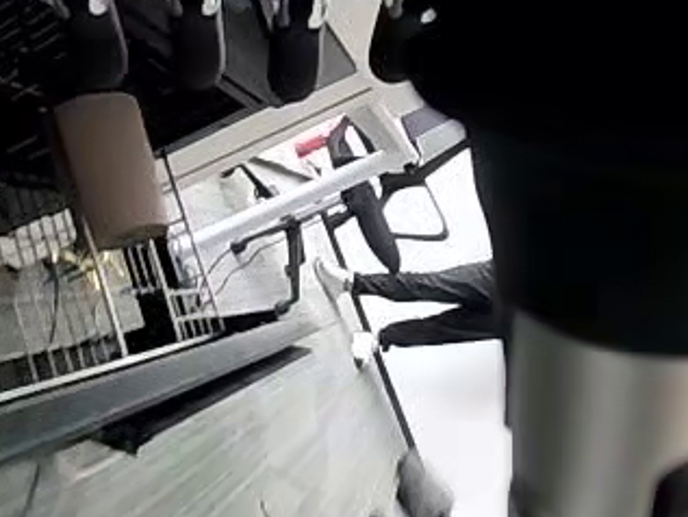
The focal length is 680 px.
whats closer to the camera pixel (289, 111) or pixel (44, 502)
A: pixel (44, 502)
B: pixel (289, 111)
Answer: B
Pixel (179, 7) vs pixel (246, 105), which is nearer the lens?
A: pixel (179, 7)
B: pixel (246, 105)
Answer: A
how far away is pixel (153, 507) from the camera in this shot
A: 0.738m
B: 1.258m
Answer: B
